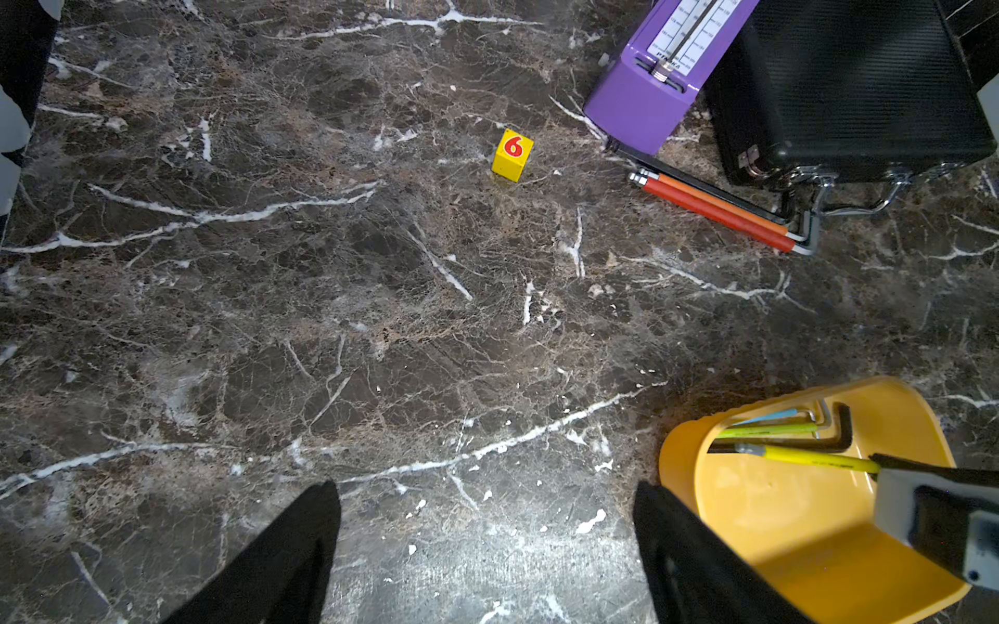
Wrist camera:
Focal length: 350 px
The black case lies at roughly thirty-seven centimetres from the camera.
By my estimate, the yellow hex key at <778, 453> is twenty-nine centimetres from the camera.
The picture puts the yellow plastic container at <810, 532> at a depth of thirty-three centimetres.
